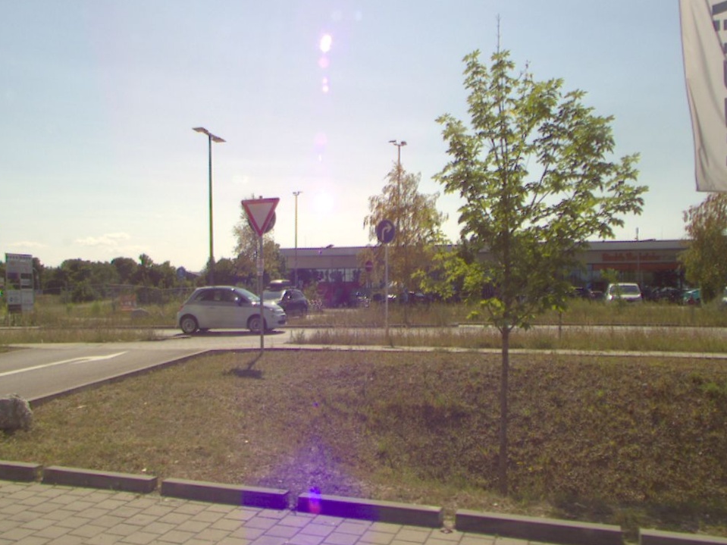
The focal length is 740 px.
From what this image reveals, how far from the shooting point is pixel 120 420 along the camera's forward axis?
8115 millimetres

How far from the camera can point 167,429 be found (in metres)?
7.76

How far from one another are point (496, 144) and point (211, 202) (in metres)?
20.4

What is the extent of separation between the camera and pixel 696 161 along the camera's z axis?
10.1 m

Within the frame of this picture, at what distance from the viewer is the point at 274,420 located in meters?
9.64

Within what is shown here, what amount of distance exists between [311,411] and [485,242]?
365 cm

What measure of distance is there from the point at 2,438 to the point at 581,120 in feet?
22.7

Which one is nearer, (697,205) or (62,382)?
(62,382)

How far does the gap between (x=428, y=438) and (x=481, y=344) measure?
594 centimetres

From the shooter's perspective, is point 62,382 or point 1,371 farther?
point 1,371

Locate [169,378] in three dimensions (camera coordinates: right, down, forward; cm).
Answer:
(-293, 154, 1100)

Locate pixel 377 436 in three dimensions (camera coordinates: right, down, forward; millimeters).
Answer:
(188, 2299, 10787)

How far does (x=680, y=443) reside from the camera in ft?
34.2

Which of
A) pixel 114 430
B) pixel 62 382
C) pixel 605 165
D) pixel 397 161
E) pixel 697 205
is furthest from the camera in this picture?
pixel 397 161

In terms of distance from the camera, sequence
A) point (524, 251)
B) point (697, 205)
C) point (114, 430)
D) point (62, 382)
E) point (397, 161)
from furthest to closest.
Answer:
point (397, 161) → point (697, 205) → point (62, 382) → point (524, 251) → point (114, 430)

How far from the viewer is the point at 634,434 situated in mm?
10645

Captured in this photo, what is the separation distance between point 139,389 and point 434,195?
1209 inches

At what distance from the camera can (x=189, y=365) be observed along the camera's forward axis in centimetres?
1252

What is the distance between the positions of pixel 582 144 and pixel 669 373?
4697 millimetres

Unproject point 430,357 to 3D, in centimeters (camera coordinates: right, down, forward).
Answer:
(119, 148, 1347)

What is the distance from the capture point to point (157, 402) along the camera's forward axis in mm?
9307

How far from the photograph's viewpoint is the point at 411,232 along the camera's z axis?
4182 centimetres

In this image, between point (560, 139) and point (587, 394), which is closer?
point (560, 139)
